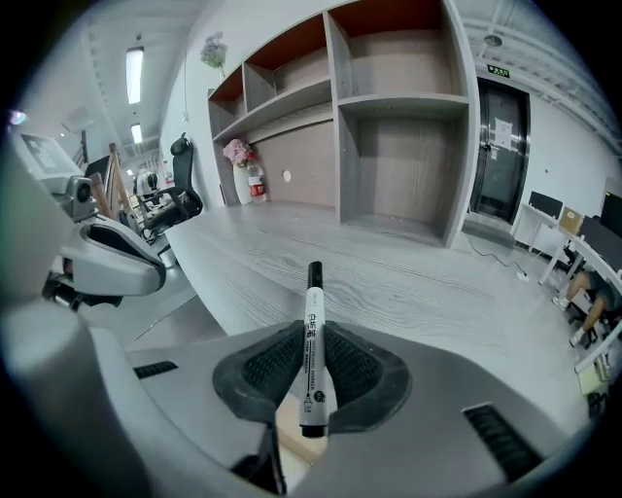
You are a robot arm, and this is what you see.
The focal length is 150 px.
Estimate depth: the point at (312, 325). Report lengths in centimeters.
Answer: 10.8cm
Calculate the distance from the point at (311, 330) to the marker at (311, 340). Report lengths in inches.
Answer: 0.3in
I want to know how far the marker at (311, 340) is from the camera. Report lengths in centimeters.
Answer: 10.1cm
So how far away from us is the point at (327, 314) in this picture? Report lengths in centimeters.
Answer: 14.9cm
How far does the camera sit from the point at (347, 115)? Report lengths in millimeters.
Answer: 259mm
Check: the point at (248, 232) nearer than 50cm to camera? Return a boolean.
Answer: true
